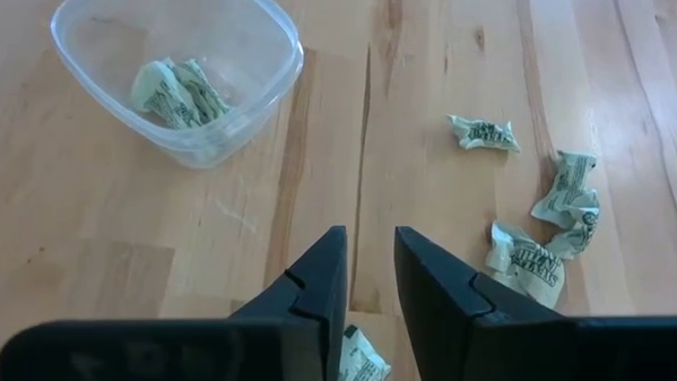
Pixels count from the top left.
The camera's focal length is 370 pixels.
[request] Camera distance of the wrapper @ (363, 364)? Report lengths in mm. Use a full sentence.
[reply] The wrapper @ (363, 364) sits 170 millimetres from the camera.
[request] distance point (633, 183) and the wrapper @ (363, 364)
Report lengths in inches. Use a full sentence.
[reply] As the crow flies, point (633, 183) to the wrapper @ (363, 364) is 8.8 inches.
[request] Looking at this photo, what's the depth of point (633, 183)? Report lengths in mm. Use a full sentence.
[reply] Along the camera's viewing axis, point (633, 183) is 249 millimetres out.
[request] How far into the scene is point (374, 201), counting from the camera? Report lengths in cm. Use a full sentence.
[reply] The z-distance from the camera to point (374, 201) is 20.5 centimetres.
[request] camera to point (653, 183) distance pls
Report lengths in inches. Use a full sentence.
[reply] The estimated depth of point (653, 183) from the camera is 10.0 inches.
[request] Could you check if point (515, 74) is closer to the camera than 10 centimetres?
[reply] no
